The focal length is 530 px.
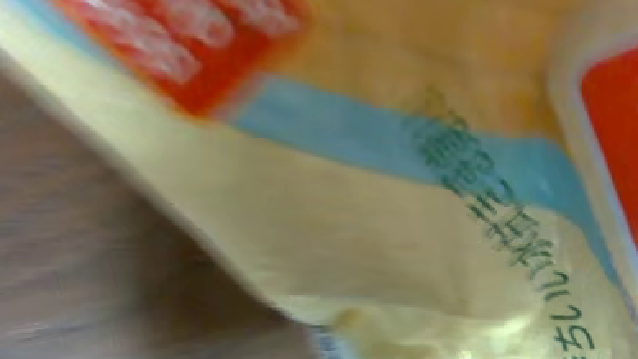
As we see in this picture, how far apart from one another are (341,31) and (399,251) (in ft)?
0.135

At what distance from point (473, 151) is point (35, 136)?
0.255 ft

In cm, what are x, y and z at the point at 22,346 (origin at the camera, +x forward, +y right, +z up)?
(9.8, -5.3, -3.0)

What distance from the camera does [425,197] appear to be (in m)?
0.098

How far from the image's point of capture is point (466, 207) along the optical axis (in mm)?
98

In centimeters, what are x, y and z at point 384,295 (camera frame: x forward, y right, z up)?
(10.0, 1.3, -2.2)

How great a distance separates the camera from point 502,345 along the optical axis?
0.100m

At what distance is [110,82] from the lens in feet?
0.305

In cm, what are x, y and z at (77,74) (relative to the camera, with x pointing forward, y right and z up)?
(9.3, -3.9, 1.7)

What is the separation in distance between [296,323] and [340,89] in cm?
4.7

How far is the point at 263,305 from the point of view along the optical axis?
10.5 cm

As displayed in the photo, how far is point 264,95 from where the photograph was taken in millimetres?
94

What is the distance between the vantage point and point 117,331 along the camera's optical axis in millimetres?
101

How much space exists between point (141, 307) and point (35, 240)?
0.022 m

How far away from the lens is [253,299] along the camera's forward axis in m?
0.105

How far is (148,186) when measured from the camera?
10.0 cm

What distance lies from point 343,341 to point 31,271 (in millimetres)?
58

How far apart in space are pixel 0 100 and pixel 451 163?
0.079m
